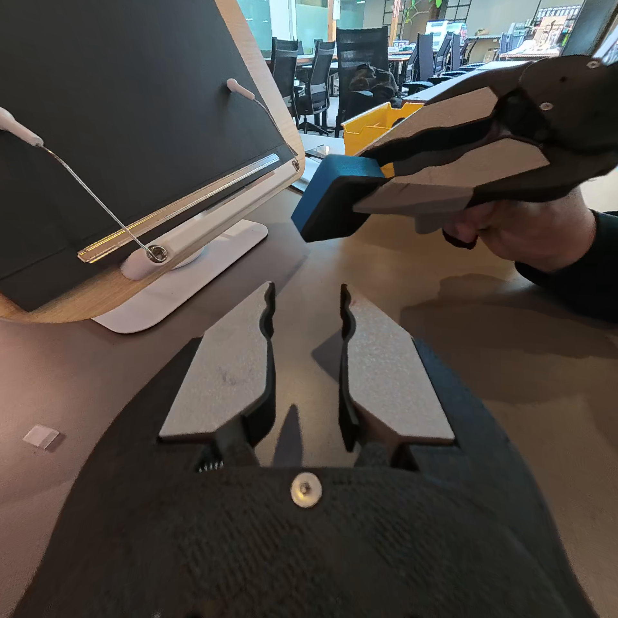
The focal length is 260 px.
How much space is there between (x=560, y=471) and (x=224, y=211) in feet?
0.919

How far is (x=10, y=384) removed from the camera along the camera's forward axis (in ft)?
0.670

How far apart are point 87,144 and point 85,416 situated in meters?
0.179

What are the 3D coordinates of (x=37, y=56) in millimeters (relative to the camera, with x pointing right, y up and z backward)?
(-150, 139, -143)

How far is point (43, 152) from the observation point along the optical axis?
140 mm

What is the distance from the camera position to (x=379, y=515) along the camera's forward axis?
4.6cm

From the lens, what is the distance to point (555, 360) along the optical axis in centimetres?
20.6

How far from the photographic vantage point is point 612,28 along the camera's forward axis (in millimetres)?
3722

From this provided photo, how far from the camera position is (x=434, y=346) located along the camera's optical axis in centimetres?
21.9

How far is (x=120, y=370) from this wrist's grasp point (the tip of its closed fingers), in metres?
0.176

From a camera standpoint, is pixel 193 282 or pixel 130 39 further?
pixel 193 282

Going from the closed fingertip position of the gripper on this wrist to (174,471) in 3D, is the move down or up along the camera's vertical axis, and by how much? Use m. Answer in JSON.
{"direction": "down", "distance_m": 0.050}

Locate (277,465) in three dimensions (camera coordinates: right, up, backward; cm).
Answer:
(-2.0, -9.9, -16.3)

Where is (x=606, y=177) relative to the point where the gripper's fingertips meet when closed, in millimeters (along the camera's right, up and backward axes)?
(539, 223, -316)

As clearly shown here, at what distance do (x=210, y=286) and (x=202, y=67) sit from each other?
7.69 inches

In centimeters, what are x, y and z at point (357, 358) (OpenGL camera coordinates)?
(1.6, -1.6, -8.5)

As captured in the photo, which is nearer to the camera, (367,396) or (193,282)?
(367,396)

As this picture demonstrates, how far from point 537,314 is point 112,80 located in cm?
38.2

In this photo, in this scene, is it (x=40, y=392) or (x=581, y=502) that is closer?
(x=581, y=502)

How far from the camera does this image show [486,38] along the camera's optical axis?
4.591m

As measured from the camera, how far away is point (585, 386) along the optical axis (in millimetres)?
190

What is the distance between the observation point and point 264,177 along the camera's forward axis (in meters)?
0.253

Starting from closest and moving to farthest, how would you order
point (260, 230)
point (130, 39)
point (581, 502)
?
point (581, 502), point (130, 39), point (260, 230)

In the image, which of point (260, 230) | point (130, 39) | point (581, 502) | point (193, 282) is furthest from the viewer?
point (260, 230)

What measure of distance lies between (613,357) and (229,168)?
0.356 m

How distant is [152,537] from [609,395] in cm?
28.0

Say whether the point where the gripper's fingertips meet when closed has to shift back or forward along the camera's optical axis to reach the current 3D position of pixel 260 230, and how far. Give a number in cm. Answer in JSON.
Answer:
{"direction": "forward", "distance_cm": 20.7}
